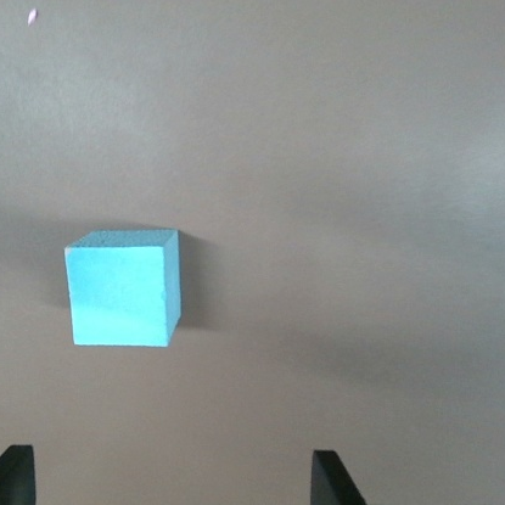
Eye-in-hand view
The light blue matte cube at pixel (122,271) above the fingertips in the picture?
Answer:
Yes.
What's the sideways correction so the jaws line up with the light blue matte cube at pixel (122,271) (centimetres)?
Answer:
That's 3.7 cm left.
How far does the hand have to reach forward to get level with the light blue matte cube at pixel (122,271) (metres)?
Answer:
The light blue matte cube at pixel (122,271) is 0.119 m ahead.
